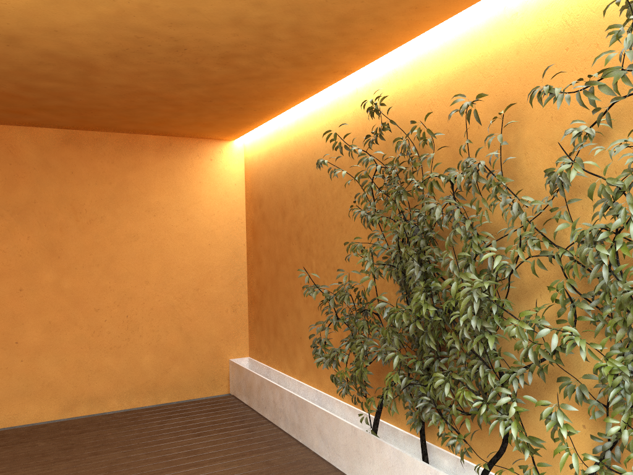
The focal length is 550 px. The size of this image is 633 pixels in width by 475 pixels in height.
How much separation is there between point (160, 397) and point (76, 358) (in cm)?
100

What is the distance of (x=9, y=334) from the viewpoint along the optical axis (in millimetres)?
5449

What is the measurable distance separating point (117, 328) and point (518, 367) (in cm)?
454

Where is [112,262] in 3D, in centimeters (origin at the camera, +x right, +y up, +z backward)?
(-220, -27, -591)

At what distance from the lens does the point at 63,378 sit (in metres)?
5.66

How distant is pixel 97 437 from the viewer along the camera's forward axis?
502 centimetres

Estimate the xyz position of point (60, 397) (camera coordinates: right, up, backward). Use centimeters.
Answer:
(-263, -165, -565)

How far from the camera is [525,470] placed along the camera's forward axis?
8.65ft

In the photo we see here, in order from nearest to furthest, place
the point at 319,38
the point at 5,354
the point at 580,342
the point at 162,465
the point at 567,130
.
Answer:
the point at 580,342 → the point at 567,130 → the point at 319,38 → the point at 162,465 → the point at 5,354

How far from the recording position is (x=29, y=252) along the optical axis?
5549 mm

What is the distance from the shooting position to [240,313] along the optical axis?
21.5 feet

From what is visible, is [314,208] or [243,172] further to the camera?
[243,172]

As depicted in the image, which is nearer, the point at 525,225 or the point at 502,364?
the point at 525,225

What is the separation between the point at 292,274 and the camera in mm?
5459

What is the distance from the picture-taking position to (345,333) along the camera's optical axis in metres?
4.53

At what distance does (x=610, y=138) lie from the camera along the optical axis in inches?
95.9

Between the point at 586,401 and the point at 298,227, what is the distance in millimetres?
3289

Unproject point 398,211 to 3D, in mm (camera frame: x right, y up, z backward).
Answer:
(576, 185, -3855)

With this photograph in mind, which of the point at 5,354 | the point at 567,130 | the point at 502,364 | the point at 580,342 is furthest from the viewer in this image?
the point at 5,354

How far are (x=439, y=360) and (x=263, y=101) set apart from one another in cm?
278

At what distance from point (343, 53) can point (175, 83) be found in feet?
4.57

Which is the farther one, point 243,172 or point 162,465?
point 243,172

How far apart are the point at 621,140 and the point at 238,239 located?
4.92 m
